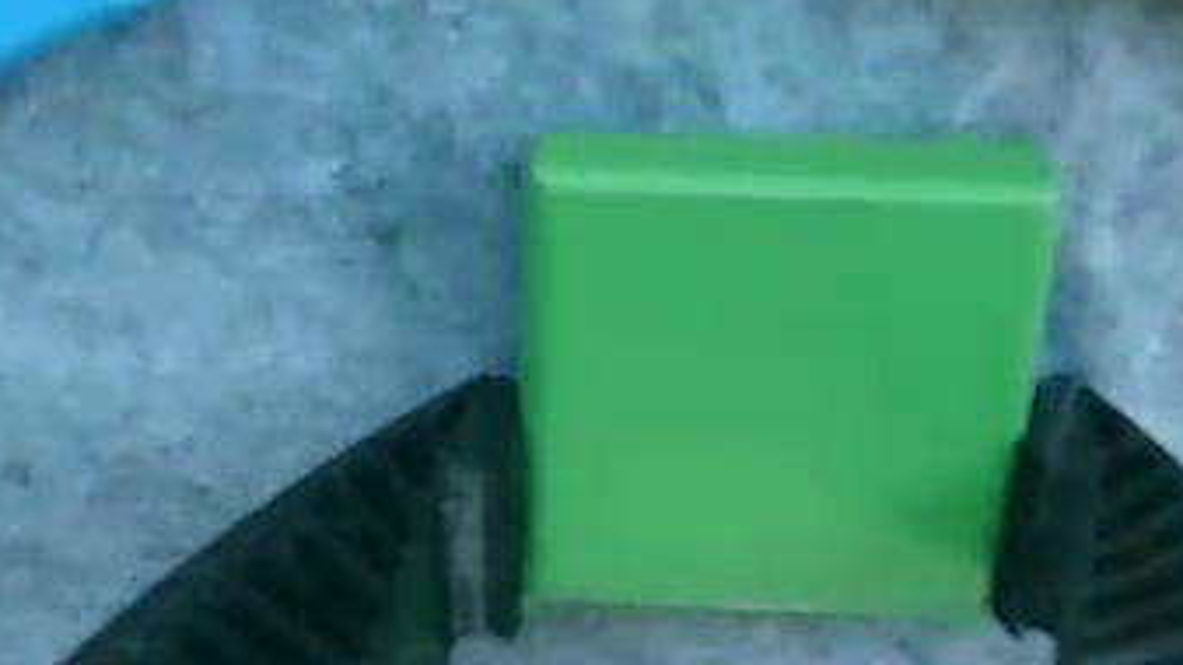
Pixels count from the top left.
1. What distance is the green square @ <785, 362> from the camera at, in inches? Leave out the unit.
4.2
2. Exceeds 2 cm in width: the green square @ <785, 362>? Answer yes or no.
Yes
